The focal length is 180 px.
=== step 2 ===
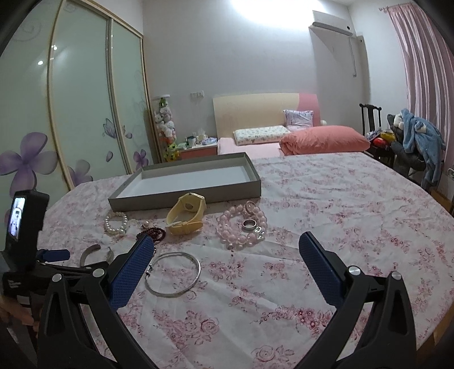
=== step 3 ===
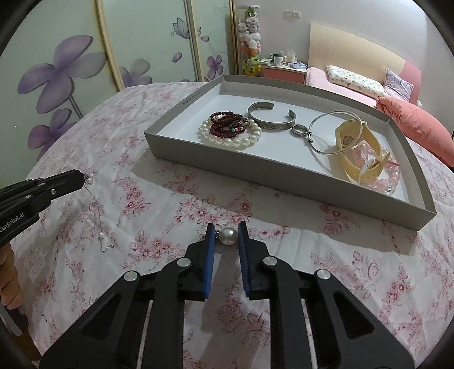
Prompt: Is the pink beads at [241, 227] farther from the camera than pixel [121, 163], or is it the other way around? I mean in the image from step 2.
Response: Pixel [121, 163].

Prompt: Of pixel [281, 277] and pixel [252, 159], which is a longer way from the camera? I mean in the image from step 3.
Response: Pixel [252, 159].

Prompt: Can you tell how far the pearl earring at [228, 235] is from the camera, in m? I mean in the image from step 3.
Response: ~0.119 m.

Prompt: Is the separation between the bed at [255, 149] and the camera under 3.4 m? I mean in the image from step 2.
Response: Yep.

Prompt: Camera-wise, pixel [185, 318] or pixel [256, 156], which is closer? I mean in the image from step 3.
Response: Pixel [185, 318].

